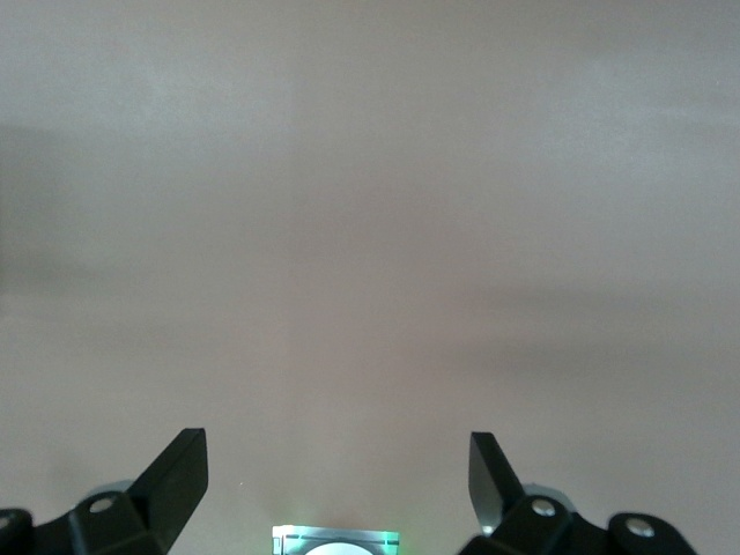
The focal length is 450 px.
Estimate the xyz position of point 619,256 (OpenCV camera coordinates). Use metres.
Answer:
(0.325, -0.031, 0.588)

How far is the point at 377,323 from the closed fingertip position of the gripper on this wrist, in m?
0.448

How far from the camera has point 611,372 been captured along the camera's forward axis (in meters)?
0.626

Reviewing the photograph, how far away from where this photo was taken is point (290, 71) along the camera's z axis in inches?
21.24

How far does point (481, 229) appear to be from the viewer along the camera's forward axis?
0.581m

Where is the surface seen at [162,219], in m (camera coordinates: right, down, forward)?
(-0.275, -0.079, 0.581)

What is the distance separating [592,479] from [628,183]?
0.434 metres

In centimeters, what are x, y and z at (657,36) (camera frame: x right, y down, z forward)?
(33.8, -28.9, 52.7)

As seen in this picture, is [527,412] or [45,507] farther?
[45,507]

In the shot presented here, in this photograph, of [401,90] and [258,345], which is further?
[258,345]

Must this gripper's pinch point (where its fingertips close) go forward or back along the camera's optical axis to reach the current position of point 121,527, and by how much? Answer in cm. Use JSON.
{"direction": "back", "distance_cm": 6.5}

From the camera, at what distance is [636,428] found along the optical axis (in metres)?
0.645

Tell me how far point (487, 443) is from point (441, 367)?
0.498 m

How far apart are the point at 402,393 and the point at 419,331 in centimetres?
9.6

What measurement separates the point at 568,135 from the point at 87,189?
2.021 feet

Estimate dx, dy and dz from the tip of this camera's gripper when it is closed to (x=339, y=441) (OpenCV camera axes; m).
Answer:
(-0.038, 0.177, 0.490)

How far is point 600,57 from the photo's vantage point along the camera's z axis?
53.3cm

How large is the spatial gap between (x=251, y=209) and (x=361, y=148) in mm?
161

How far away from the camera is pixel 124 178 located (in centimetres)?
57.0

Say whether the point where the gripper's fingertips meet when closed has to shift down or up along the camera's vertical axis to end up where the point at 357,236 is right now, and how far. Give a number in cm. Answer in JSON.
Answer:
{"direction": "up", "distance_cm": 11.6}

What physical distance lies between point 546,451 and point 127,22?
79.4 centimetres

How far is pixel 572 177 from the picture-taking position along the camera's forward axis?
0.565m

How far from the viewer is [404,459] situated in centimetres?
66.0

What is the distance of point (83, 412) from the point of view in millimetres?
646

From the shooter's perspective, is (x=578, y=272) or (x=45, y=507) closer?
(x=578, y=272)
